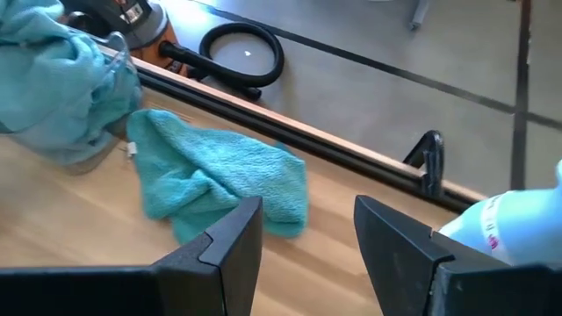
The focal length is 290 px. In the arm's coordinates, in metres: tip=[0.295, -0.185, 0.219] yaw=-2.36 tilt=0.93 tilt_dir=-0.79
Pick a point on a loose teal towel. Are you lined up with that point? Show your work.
Loose teal towel: at (215, 179)
Going straight down, the gripper lands at: (295, 292)
Offset right in the picture ≈ -0.094 m
Offset up in the picture ≈ 0.119 m
Picture right, in the arm's axes = (cos(yaw), sin(yaw)) = (cos(-2.36), sin(-2.36)) = (-0.710, -0.704)
Picture up, in the arm's axes = (-sin(yaw), cos(yaw)) = (0.704, -0.710)
Move = offset right · picture right + offset up · picture up = -0.094 · (-0.710, -0.704) + 0.119 · (0.704, -0.710) = (0.151, -0.018) m
Target = tip + move = (0.295, -0.185) + (0.151, -0.018) = (0.446, -0.203) m
Distance to move = √(0.151² + (-0.018)²) = 0.152 m
Lined up (within 0.02 m)? 0.152 ≥ 0.02, so no
